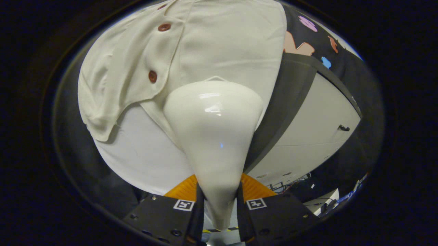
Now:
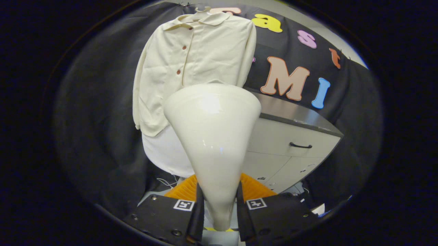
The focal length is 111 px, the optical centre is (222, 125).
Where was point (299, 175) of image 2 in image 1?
[321, 161]
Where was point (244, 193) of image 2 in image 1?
on the gripper
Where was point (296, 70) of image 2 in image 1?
[302, 45]
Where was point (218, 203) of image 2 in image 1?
moved
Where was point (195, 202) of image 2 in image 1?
on the gripper
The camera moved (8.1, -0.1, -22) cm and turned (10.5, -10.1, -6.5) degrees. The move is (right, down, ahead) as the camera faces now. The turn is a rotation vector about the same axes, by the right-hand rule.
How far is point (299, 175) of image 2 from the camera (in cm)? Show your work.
Match in image 1: (321, 161)
Lens distortion: too large to triangulate
Estimated depth ≈ 41.8 cm
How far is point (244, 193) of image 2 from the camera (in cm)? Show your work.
Match in image 1: it moves with the camera, so can't triangulate
Estimated depth ≈ 8.4 cm
